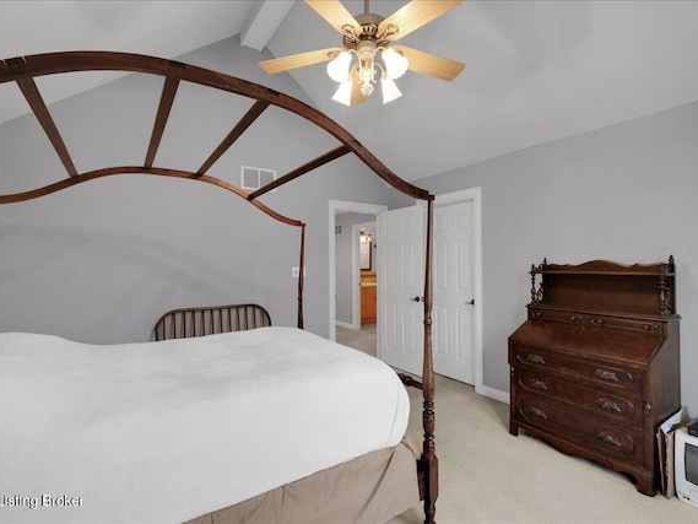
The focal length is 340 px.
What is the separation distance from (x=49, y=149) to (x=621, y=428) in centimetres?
452

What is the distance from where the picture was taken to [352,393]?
4.84ft

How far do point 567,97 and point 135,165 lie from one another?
360cm

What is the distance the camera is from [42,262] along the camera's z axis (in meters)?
2.63

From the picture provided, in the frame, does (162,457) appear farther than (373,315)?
No

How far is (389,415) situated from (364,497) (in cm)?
34

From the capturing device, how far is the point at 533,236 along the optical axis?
315 centimetres

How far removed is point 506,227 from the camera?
11.0ft

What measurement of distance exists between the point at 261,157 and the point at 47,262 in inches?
82.5

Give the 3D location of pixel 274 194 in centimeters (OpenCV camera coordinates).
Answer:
(-82, -73, 371)

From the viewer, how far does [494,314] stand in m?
3.44

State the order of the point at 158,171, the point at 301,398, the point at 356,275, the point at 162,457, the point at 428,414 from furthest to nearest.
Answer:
1. the point at 356,275
2. the point at 158,171
3. the point at 428,414
4. the point at 301,398
5. the point at 162,457

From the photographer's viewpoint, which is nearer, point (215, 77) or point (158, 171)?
point (215, 77)

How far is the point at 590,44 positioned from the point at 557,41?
0.20 m

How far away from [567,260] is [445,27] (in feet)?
6.81

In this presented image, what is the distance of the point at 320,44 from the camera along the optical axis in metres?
3.23

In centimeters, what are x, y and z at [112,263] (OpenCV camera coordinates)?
(-204, 1, 289)

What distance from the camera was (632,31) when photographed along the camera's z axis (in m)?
2.12

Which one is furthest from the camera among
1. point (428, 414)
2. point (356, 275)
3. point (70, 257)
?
point (356, 275)

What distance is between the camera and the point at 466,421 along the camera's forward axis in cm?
294

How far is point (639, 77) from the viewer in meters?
2.33

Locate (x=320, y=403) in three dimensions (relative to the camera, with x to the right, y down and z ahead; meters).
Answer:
(-0.12, 0.57, 1.39)
